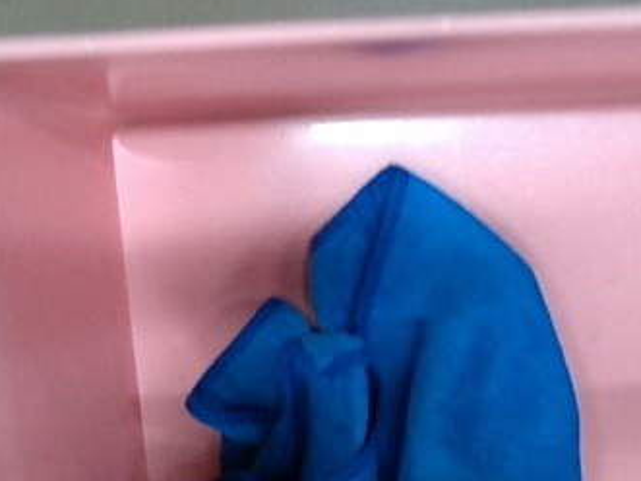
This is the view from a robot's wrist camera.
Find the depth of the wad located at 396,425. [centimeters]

24.7

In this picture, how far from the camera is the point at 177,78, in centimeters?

20.4

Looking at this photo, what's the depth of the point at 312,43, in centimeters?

16.5

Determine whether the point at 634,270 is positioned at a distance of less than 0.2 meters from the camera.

no

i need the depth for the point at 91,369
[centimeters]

25.0

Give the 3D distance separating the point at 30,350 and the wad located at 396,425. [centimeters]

11.6

